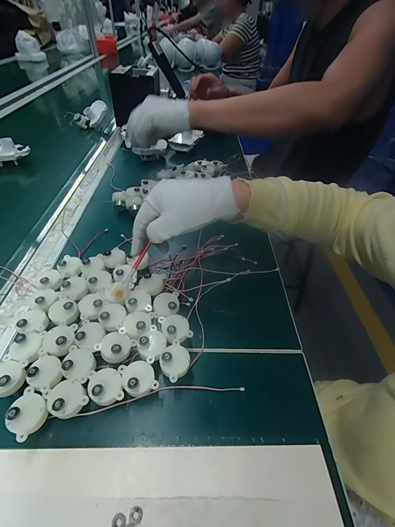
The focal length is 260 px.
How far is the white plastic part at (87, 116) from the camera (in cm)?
81.0
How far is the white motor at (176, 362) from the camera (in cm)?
28.3
